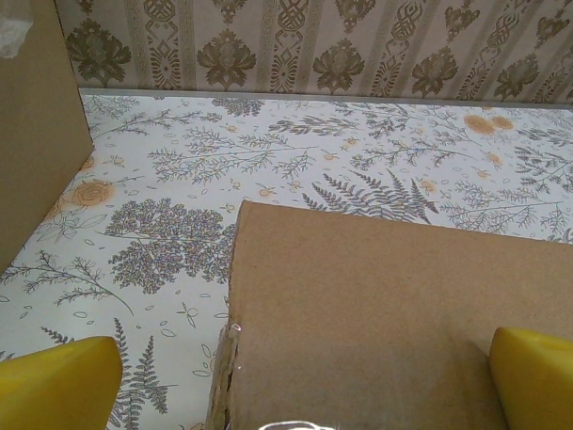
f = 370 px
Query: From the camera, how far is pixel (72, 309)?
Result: 25.0 cm
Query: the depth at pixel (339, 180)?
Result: 36.9 cm
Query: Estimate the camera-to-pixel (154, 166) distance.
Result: 34.4 cm
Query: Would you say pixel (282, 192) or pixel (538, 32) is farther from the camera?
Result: pixel (538, 32)
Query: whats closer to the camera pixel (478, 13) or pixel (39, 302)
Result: pixel (39, 302)
